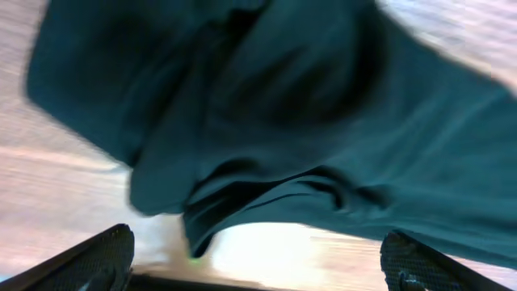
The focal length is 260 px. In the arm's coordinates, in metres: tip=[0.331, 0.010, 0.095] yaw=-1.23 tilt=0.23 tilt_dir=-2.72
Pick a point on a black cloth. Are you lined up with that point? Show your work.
Black cloth: at (280, 113)
Spot straight below the gripper: (256, 111)
Error right in the picture: about 0.016 m
Error up in the picture: about -0.003 m
Picture right, in the arm's axes = (cos(yaw), sin(yaw)) = (cos(-1.23), sin(-1.23)) = (0.334, -0.942)
Picture up, in the arm's axes = (-sin(yaw), cos(yaw)) = (0.942, 0.334)
Move = error right * picture right + error up * picture up = 0.016 * (0.334, -0.942) + (-0.003) * (0.942, 0.334) = (0.003, -0.016) m
Goal = tip + move = (0.331, 0.010) + (0.003, -0.016) = (0.334, -0.006) m
Length of the move = sqrt(0.003^2 + (-0.016)^2) = 0.016 m
Lined up (within 0.02 m)? 0.016 < 0.02, so yes
